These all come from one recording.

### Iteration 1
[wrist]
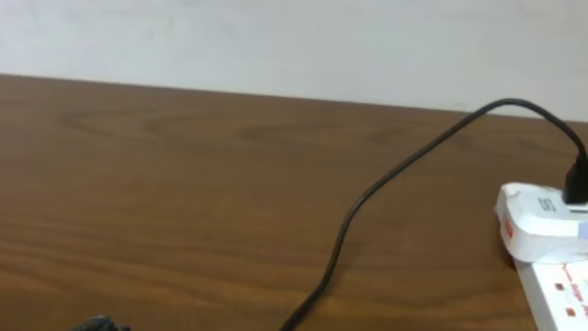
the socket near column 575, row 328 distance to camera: 0.264 meters

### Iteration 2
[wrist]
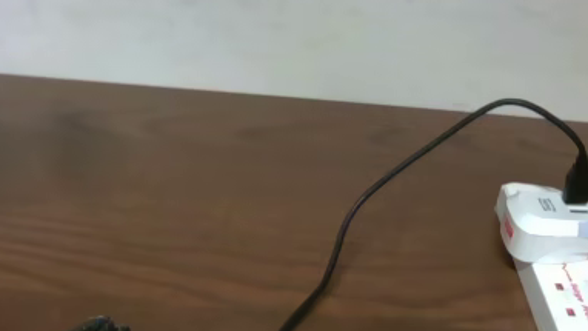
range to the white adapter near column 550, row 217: 0.308 meters
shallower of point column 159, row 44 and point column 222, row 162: Point column 222, row 162
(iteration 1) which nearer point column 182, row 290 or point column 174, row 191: Point column 182, row 290
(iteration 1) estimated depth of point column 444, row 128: 0.553 meters
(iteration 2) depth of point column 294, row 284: 0.342 meters
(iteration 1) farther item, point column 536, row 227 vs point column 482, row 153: Point column 482, row 153
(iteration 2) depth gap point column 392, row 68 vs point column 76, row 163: 0.101 meters
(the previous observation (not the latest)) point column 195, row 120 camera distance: 0.565 meters
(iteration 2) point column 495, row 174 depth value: 0.463 meters
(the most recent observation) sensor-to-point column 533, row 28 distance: 0.538 meters
